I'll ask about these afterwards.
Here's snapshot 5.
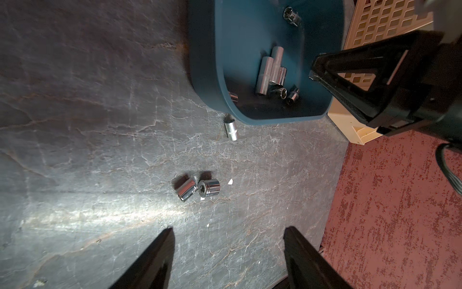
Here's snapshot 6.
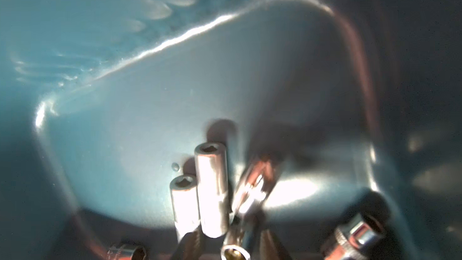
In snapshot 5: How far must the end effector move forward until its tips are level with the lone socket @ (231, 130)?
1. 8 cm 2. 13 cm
2. 13 cm
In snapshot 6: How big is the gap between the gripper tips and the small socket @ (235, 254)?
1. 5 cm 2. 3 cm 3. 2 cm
3. 2 cm
